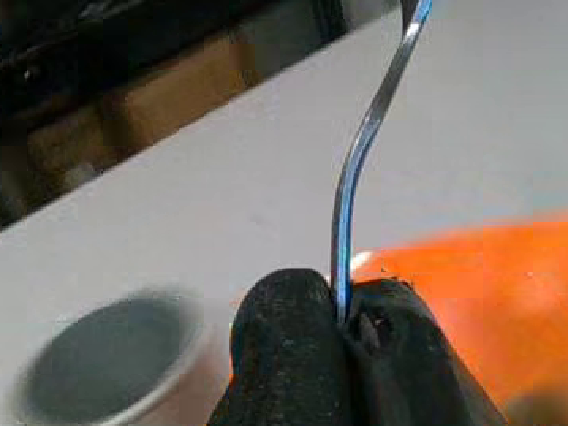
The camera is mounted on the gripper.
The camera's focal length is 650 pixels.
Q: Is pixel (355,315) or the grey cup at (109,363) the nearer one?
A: pixel (355,315)
